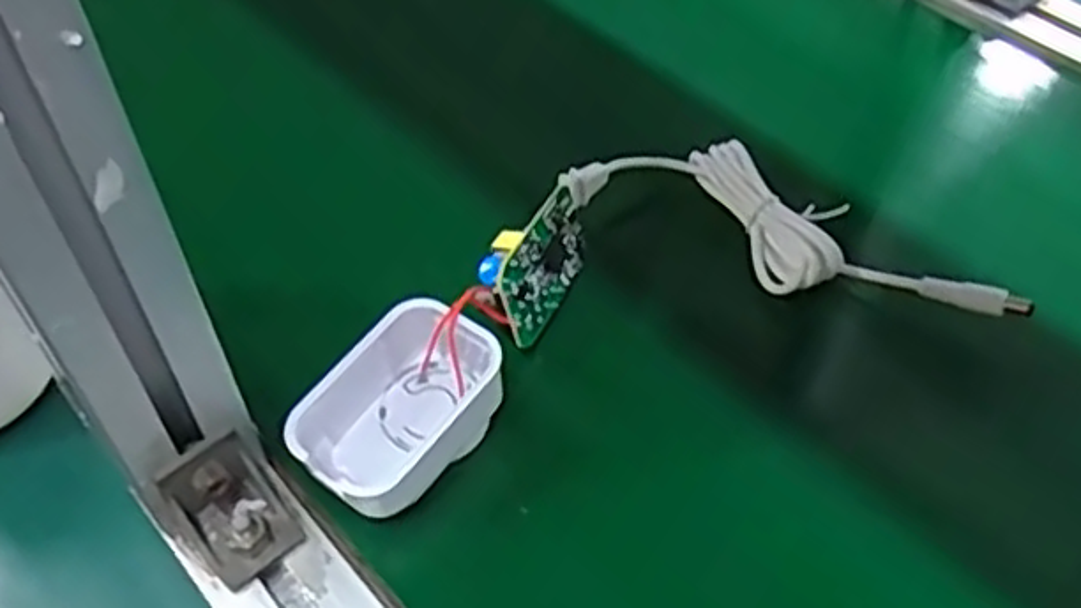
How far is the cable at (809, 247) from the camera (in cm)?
40.5
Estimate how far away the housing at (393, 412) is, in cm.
34.6
